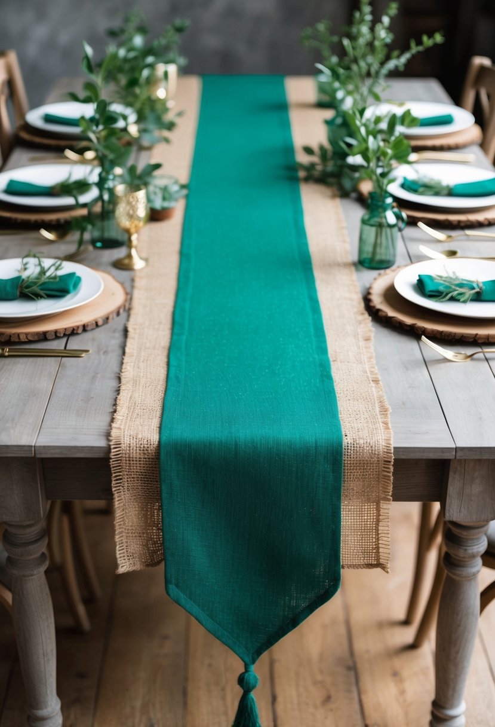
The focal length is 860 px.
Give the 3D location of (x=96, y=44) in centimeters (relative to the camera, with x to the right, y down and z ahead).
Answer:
(-81, -171, 463)

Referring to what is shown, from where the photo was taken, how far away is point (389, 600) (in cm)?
212

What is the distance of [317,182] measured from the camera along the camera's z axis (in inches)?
86.8

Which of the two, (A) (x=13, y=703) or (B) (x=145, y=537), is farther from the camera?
(A) (x=13, y=703)

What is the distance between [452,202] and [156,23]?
3.33 meters

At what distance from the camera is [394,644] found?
1.99 meters

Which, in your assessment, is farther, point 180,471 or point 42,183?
point 42,183

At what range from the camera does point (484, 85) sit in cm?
279

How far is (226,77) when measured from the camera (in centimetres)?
315

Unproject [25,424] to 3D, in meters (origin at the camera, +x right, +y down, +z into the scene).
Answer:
(-0.32, 0.09, 1.23)

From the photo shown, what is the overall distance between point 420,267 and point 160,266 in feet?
1.71

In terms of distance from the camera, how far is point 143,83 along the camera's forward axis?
2.46 metres

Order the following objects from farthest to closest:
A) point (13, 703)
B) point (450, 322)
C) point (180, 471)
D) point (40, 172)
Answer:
point (40, 172), point (13, 703), point (450, 322), point (180, 471)

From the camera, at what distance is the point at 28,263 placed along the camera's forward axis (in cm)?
167

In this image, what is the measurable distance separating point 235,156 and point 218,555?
4.55ft

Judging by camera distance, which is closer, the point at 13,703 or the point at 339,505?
the point at 339,505

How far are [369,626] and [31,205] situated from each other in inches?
49.3

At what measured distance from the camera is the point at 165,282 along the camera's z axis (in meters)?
1.70

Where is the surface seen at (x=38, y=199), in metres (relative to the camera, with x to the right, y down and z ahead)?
(-0.48, -0.38, 1.97)

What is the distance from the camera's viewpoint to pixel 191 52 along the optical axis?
15.9 feet

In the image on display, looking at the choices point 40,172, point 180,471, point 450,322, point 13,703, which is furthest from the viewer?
point 40,172

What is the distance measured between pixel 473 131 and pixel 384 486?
61.2 inches

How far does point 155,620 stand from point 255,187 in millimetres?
1090
